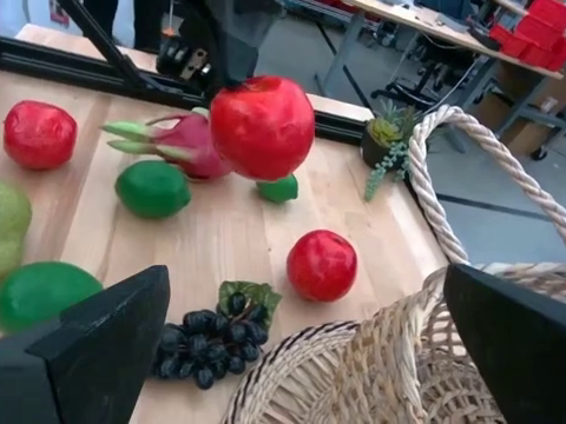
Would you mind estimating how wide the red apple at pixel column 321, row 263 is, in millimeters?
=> 77
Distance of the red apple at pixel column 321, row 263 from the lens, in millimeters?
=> 413
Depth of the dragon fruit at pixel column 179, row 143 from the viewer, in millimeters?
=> 483
